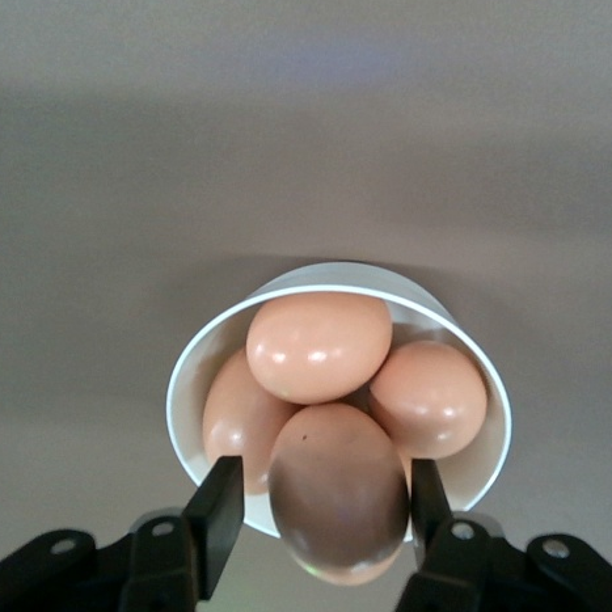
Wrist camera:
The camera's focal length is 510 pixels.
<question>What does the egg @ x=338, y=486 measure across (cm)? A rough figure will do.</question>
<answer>About 4 cm.</answer>
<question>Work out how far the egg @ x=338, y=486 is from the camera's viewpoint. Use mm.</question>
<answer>About 140 mm.</answer>
